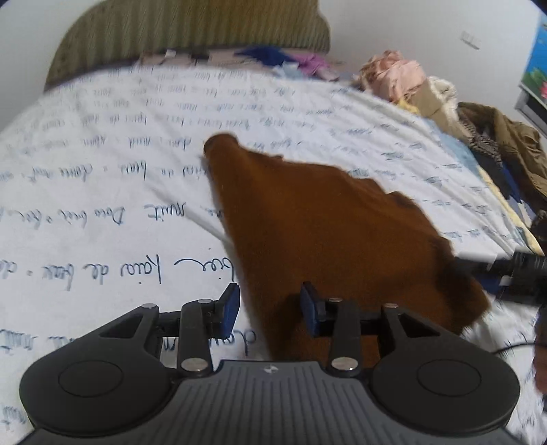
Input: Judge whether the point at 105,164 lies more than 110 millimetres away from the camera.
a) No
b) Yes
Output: b
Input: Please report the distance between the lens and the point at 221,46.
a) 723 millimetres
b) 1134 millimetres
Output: b
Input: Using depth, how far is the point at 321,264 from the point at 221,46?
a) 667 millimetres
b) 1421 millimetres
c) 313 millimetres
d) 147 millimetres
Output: b
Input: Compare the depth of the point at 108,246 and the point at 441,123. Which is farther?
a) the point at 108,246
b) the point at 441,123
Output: b
